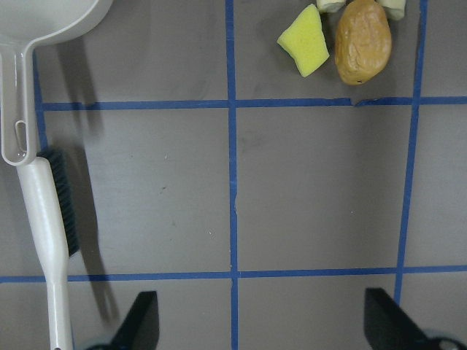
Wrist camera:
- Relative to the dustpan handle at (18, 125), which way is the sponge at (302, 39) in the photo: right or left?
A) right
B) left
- A
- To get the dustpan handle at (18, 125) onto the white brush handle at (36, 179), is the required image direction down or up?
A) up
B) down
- B
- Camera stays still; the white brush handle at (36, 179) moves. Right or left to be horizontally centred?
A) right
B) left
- A
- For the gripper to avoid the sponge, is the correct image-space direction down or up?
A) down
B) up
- A
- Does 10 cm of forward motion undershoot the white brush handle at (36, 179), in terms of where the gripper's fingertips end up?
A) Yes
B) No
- A
